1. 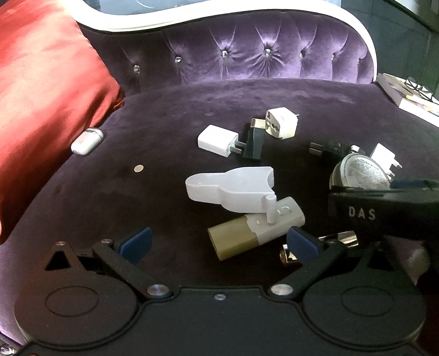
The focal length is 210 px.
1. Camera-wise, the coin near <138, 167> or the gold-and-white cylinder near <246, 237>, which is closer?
the gold-and-white cylinder
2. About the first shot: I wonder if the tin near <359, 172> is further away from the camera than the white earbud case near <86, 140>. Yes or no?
no
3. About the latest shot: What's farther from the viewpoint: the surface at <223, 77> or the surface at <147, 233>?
the surface at <223, 77>
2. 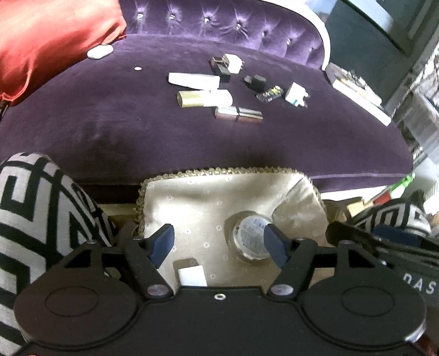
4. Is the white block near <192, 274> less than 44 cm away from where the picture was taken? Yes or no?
yes
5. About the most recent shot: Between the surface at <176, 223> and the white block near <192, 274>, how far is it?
~7.0 cm
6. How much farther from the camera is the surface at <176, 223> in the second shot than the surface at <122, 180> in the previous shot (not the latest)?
3.7 cm
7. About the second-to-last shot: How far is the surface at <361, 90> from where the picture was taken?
~39.9 cm
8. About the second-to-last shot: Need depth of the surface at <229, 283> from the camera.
~15.0 cm
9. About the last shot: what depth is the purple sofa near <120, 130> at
~24.2 cm
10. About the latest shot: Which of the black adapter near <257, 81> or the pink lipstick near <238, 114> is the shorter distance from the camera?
the pink lipstick
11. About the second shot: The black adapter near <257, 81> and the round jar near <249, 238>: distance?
~27.7 cm
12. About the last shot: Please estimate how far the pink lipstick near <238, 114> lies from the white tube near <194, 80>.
~9.4 cm
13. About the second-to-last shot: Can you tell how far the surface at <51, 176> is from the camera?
~23.7 cm
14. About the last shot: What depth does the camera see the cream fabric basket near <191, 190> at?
~24.4 cm
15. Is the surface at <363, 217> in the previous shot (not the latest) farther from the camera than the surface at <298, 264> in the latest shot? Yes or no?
yes
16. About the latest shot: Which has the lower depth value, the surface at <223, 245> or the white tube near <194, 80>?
the surface at <223, 245>
